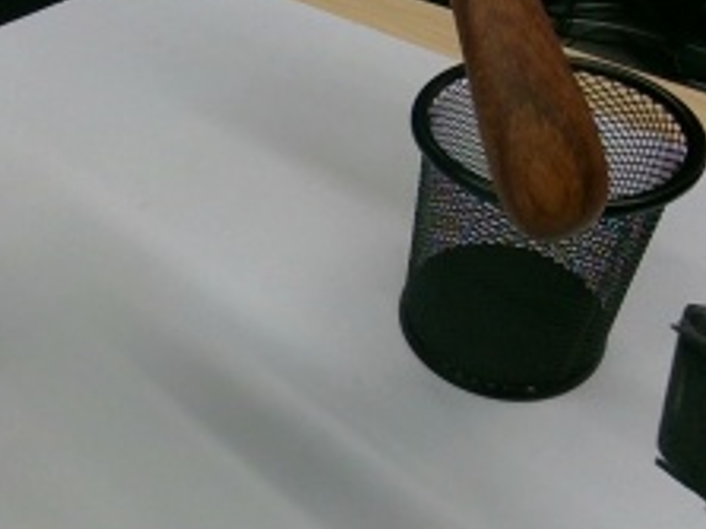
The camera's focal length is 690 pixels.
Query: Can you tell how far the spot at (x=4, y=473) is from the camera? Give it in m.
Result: 0.235 m.
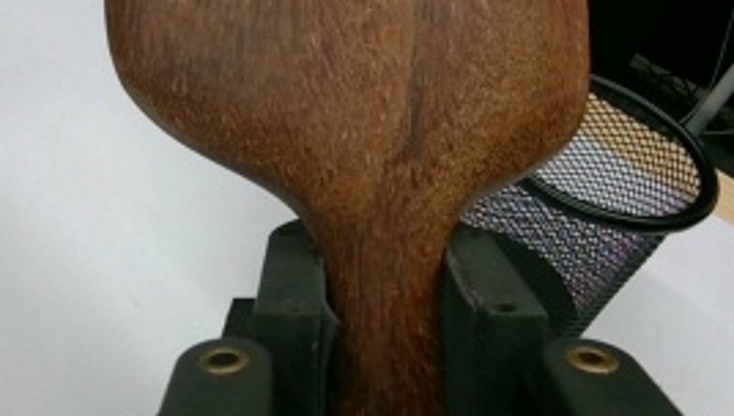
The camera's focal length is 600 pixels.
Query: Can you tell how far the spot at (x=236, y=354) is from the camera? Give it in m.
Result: 0.067 m.
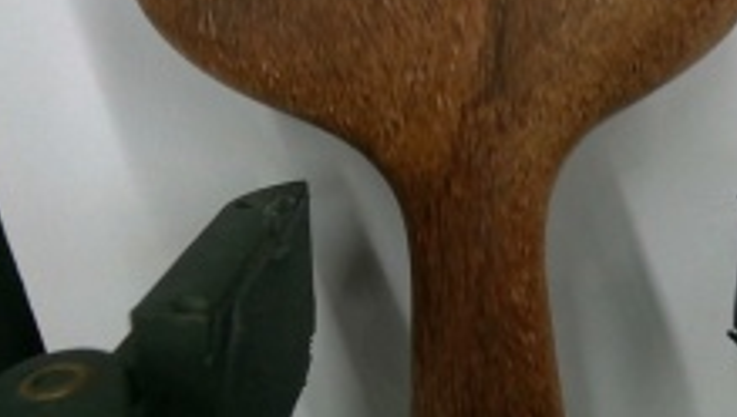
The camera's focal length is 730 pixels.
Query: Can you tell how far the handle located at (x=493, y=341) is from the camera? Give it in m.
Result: 0.088 m.
